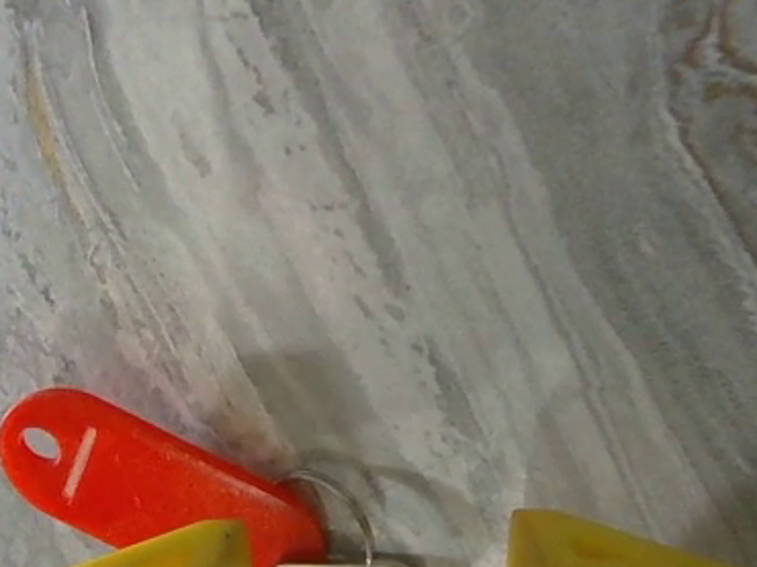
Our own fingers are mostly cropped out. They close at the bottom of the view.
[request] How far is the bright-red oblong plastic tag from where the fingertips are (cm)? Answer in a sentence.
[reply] The Euclidean distance from the gripper fingertips to the bright-red oblong plastic tag is 3.5 centimeters.
